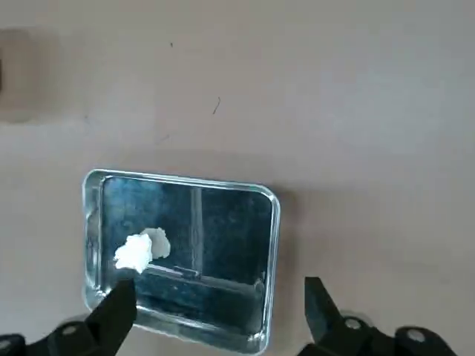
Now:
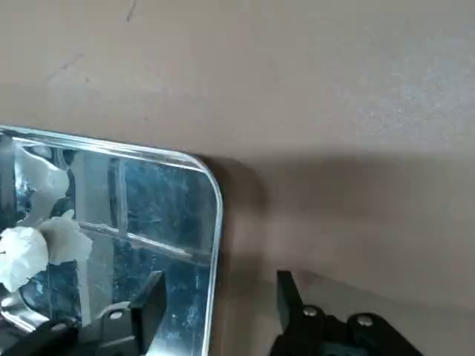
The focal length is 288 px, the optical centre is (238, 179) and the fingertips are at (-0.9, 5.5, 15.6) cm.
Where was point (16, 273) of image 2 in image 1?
[143, 262]
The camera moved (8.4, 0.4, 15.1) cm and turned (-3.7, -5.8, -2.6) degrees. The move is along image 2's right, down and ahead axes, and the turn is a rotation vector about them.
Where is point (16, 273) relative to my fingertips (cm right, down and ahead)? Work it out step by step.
Match in image 1: (143, 262)
Lens distortion: small
Corrected for the turn = (143, 262) rotated by (3.7, 5.8, 2.6) degrees = (173, 237)
Disparity in x = 173 - 16 = 157 px
Pixels from centre = 173 - 238 = -65 px
Depth = (focal length * move right - pixels from centre * move ahead) / disparity = (288 * 8.4 - (-65) * 15.1) / 157 = (2419.2 - (-981.5)) / 157 = 3400.7 / 157 = 21.7 cm
Right of the camera ≈ -16.9 cm
Down from the camera ≈ 7.2 cm
Offset = (right, down, depth) - fingertips = (-16.9, 7.2, 21.7) - (-0.9, 5.5, 15.6) = (-16.0, 1.7, 6.1) cm
Would the fingertips close on that exact spot? no
